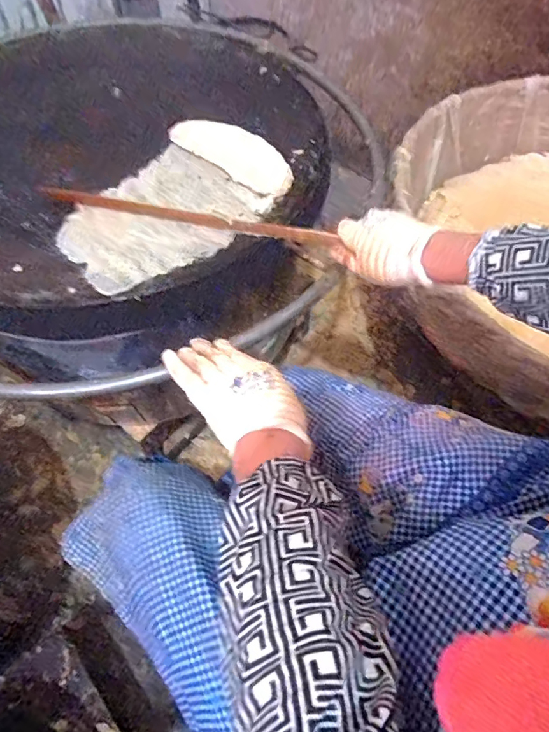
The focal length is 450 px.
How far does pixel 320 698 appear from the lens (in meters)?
0.21

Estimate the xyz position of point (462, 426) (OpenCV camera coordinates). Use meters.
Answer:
(0.179, 0.057, 0.432)

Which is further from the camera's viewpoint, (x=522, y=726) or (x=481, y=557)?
(x=481, y=557)

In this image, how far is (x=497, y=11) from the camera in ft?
3.27

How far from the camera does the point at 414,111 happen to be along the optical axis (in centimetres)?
123.1

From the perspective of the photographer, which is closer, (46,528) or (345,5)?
(46,528)

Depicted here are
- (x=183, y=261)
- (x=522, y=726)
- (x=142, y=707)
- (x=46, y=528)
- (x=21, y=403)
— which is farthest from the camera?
(x=21, y=403)

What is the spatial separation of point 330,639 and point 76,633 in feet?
2.42

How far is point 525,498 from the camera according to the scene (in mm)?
372

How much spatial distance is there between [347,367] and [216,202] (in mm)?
581

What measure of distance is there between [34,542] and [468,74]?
4.635ft

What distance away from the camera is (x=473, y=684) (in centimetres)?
16.9

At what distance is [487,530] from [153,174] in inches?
21.92

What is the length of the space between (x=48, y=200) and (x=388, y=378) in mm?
770

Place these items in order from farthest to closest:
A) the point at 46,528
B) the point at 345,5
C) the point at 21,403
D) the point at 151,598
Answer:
the point at 345,5 → the point at 21,403 → the point at 46,528 → the point at 151,598

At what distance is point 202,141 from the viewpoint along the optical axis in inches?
24.16

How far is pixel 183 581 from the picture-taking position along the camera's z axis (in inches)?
14.74

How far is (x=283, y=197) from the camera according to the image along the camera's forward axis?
57.9 centimetres

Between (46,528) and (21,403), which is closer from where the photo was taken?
(46,528)

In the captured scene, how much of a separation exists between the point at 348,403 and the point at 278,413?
119 millimetres

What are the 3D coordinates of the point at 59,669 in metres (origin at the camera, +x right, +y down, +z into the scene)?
(-0.303, 0.428, 0.640)

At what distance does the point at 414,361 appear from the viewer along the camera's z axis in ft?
3.55

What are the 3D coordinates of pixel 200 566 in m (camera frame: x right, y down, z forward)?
(-0.061, 0.166, 0.377)
